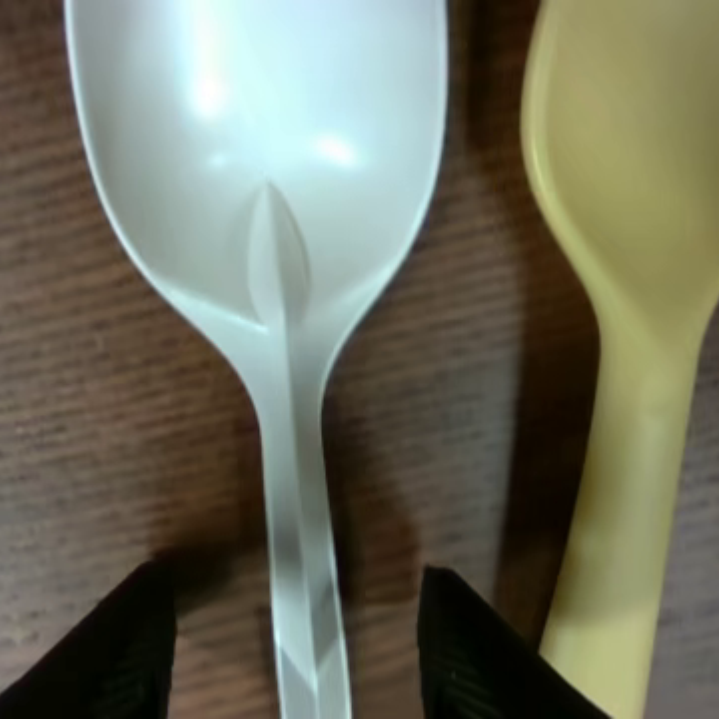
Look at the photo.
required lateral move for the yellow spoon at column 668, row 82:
right
